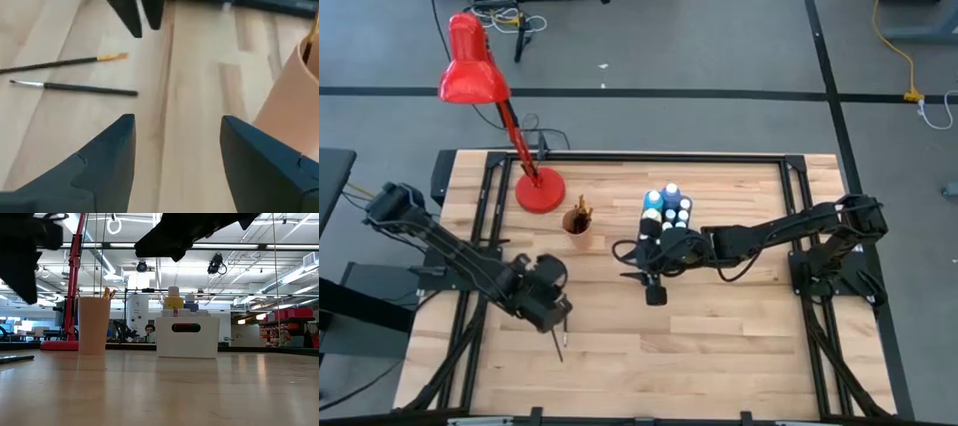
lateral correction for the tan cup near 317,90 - Right
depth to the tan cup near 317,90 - 22.0 cm
